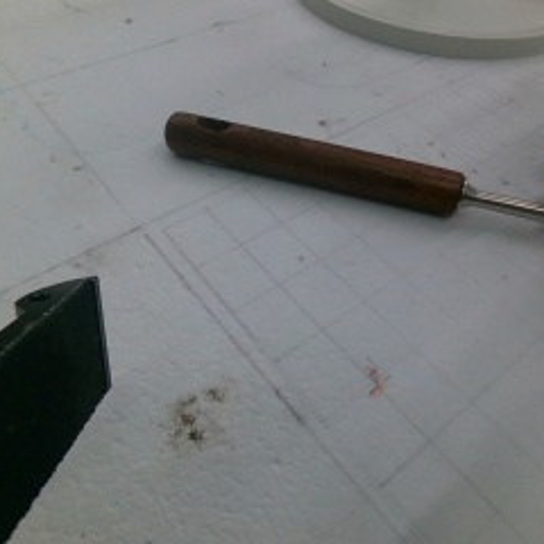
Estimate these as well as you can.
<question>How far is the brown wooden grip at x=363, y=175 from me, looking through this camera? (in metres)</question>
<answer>0.199 m</answer>
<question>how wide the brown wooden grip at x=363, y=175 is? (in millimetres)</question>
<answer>18 mm</answer>
